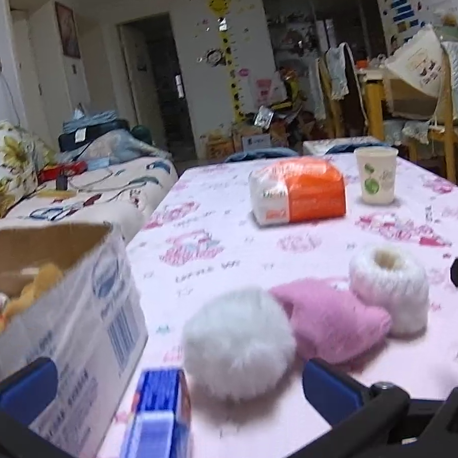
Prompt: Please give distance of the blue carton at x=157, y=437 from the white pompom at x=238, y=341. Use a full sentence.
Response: The white pompom at x=238, y=341 lies at a distance from the blue carton at x=157, y=437 of about 74 millimetres.

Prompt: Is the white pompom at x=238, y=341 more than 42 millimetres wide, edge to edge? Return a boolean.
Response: true

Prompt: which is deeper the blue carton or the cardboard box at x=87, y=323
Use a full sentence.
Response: Between the cardboard box at x=87, y=323 and the blue carton, the one that lies farther from the camera is the cardboard box.

